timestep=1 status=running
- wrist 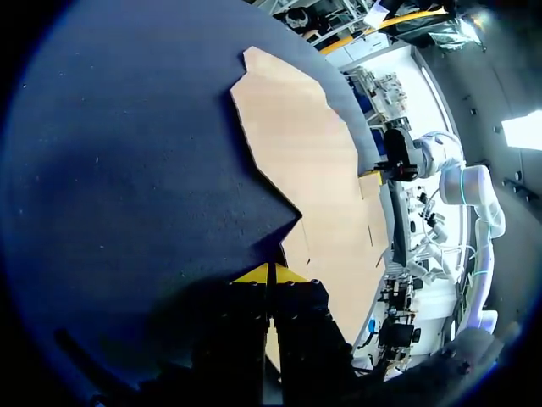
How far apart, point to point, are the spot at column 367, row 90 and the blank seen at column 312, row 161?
461.8 centimetres.
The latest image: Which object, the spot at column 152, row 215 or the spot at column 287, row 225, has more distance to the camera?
The spot at column 287, row 225.
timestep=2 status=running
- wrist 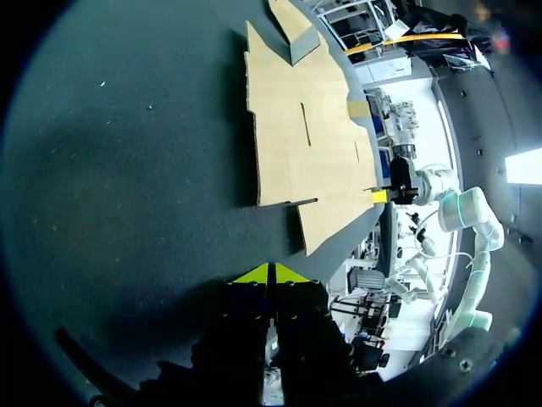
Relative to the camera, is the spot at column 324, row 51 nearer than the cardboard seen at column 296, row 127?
Nope.
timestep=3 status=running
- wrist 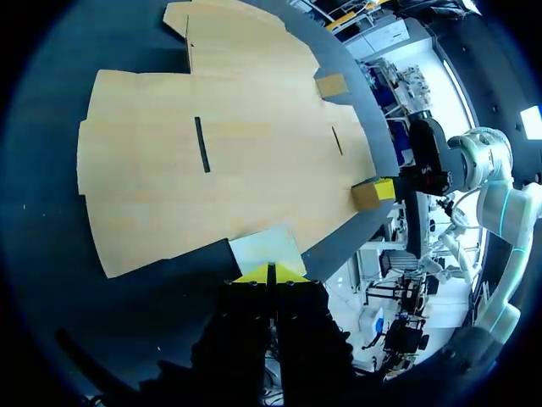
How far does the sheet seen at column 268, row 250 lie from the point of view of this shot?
12.4 centimetres.
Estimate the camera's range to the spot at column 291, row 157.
16.7 centimetres.
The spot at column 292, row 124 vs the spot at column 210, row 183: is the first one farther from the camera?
Yep.
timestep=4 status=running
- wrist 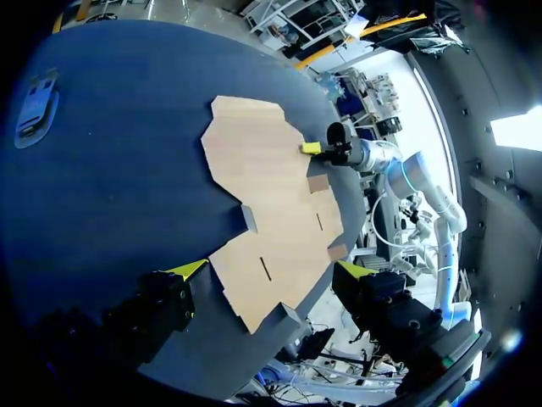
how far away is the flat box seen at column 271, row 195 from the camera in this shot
30.4 centimetres.
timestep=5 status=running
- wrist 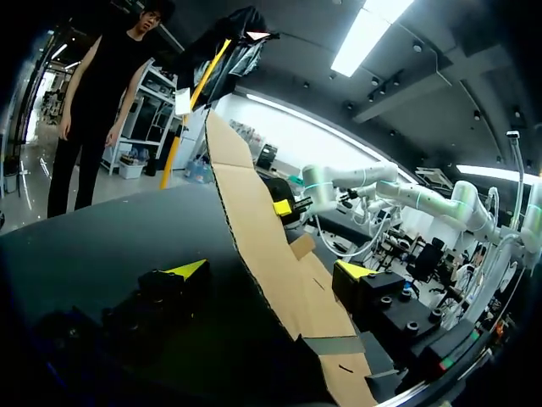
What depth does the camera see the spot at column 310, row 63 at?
295.4 centimetres.
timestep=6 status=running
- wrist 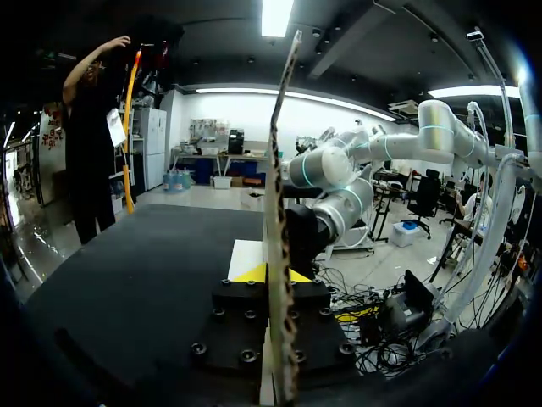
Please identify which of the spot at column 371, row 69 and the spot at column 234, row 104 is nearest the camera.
The spot at column 371, row 69.
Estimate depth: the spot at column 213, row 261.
39.7 centimetres.
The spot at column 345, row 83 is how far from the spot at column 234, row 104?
321.5 centimetres.
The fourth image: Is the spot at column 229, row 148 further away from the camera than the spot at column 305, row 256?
Nope.
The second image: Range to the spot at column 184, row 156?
7.0 centimetres.
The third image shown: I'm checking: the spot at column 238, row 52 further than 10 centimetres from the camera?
Yep.
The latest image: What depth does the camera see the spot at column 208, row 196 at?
342.6 centimetres.
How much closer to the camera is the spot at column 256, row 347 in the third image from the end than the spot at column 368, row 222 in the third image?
6.0 centimetres.
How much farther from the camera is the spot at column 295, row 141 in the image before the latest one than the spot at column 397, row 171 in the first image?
453.4 centimetres.
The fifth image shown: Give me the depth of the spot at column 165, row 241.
30.0 centimetres.
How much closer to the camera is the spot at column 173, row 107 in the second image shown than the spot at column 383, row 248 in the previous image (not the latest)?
374.6 centimetres.
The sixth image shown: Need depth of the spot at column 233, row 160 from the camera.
438.9 centimetres.
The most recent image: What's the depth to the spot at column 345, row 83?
391.8 centimetres.
